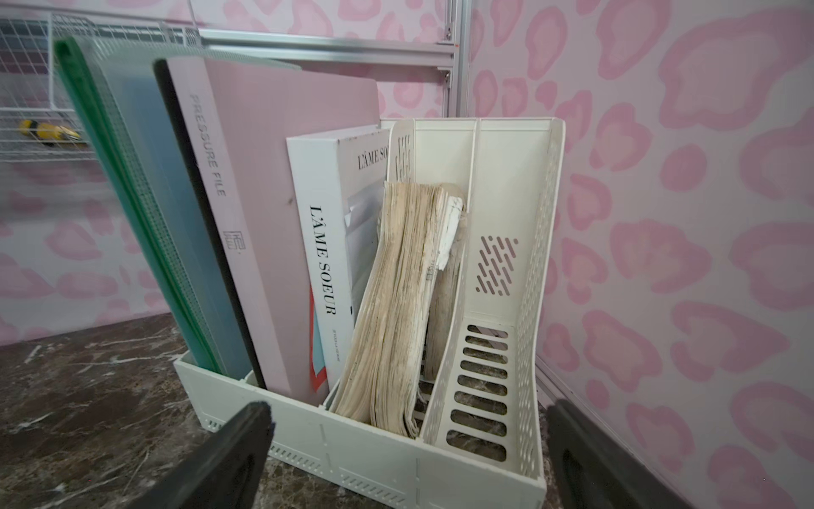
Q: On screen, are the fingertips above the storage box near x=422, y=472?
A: yes
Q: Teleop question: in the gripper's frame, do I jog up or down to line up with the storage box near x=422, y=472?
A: down
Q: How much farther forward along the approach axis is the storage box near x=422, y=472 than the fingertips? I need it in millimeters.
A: 59
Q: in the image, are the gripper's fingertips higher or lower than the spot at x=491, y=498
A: higher
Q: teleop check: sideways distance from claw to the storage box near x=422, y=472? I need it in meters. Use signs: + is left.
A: -0.013
